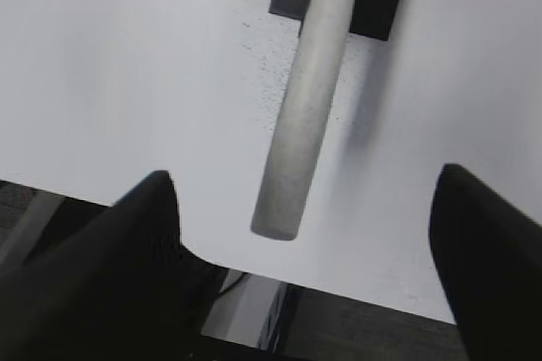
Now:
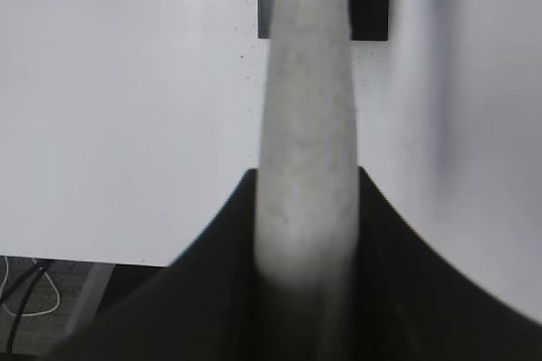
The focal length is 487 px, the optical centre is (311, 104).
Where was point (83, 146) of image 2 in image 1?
[74, 77]
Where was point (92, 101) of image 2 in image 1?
[94, 36]
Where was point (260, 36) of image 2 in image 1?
[270, 10]
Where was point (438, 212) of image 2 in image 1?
[395, 206]
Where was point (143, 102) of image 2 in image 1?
[144, 48]
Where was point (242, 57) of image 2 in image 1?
[248, 26]
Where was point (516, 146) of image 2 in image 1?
[477, 161]
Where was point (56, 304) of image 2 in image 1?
out of view
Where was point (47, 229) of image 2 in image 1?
[20, 149]
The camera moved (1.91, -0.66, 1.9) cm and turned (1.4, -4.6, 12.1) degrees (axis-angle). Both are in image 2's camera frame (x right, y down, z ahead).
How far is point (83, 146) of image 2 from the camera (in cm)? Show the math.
Same point in image 1: (74, 77)
Lens distortion: small
With the camera's turn undone = (74, 77) rotated by (-1.4, 4.6, -12.1) degrees = (121, 134)
Disparity in x = 121 - 83 = 38 px
Pixels from centre = 121 - 311 = -190 px
Depth = (focal length * move right - pixels from centre * move ahead) / disparity = (487 * 1.91 - (-190) * 1.9) / 38 = (930.17 - (-361)) / 38 = 1291.17 / 38 = 34.0 cm
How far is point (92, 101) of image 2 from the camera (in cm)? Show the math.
Same point in image 1: (94, 36)
Lens distortion: small
With the camera's turn undone = (94, 36) rotated by (-1.4, 4.6, -12.1) degrees = (132, 91)
Disparity in x = 132 - 92 = 40 px
Pixels from centre = 132 - 311 = -179 px
Depth = (focal length * move right - pixels from centre * move ahead) / disparity = (487 * 1.91 - (-179) * 1.9) / 40 = (930.17 - (-340.1)) / 40 = 1270.27 / 40 = 31.8 cm
